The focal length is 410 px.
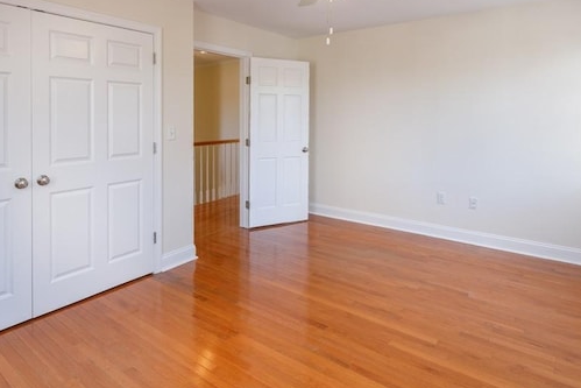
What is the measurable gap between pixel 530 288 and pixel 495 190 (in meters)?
1.24

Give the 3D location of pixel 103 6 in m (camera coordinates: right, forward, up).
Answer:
(-1.38, 2.90, 1.38)

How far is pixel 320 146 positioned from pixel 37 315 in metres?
3.89

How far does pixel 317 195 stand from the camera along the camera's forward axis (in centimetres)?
574

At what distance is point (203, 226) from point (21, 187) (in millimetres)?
2654

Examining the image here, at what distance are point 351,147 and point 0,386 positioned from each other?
4.28 meters

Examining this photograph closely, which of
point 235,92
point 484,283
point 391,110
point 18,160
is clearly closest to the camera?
point 18,160

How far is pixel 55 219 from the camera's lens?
8.98 ft

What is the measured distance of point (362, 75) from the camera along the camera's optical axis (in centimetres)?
510

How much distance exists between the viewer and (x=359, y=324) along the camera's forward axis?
8.89 feet

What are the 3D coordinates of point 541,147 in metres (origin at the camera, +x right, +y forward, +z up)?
(2.38, 3.97, 0.45)

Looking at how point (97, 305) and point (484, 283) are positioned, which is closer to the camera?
point (97, 305)

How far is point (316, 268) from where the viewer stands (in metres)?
3.71

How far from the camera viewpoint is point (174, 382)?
81.4 inches

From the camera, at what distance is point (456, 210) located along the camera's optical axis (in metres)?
4.58

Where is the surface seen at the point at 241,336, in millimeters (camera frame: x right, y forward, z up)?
(-301, 2521, -862)

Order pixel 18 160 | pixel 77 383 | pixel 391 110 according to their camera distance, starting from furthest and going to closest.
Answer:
pixel 391 110, pixel 18 160, pixel 77 383

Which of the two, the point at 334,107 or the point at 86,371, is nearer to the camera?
the point at 86,371

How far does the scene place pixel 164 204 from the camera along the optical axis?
355 cm

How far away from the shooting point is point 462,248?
434cm

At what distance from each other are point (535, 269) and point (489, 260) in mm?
368

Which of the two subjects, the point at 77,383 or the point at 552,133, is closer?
the point at 77,383

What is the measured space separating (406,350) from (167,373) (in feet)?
4.39
